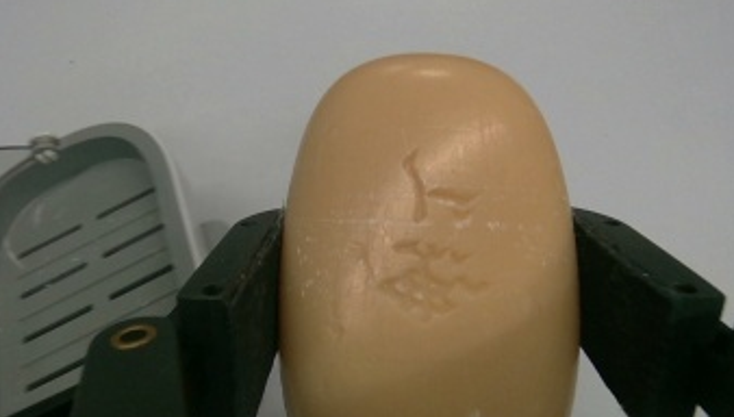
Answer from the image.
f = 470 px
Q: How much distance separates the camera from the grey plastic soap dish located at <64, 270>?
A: The grey plastic soap dish located at <64, 270> sits about 0.163 m away.
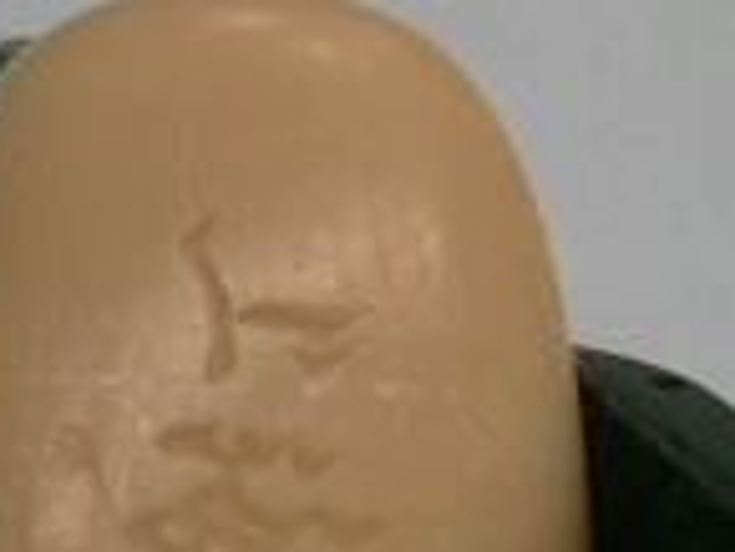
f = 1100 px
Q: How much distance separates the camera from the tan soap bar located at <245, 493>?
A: The tan soap bar located at <245, 493> sits about 0.076 m away.
